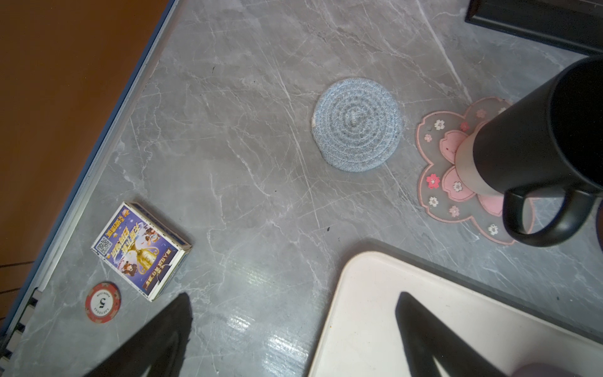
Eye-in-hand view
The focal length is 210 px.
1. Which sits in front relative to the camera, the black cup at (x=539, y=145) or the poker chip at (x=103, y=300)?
black cup
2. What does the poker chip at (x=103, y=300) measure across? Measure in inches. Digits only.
1.6
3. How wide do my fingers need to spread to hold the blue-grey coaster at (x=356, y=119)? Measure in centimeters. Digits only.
10.3
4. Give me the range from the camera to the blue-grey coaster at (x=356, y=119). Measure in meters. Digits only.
0.249
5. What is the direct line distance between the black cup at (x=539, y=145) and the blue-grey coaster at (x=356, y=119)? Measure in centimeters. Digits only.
14.8
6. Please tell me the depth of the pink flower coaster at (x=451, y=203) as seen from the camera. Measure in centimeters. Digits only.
23.2
